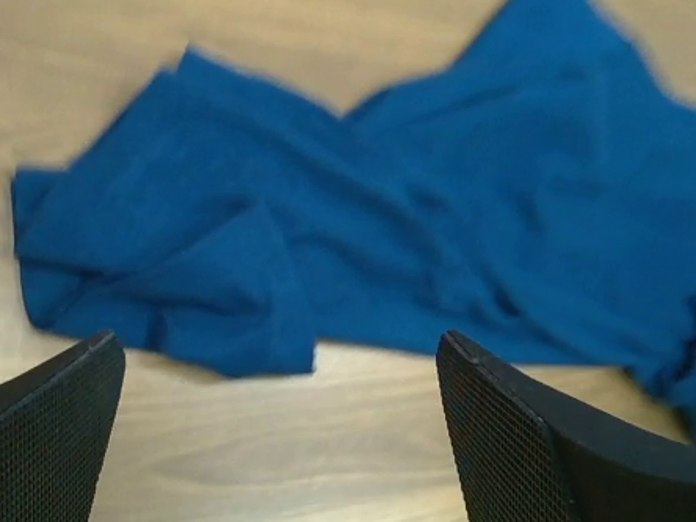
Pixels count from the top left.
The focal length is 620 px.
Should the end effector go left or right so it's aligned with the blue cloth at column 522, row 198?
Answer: Right
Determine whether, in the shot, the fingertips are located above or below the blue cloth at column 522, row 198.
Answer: Below
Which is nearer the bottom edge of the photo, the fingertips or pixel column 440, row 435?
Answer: Pixel column 440, row 435
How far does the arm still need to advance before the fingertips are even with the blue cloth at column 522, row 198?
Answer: Approximately 0.207 m
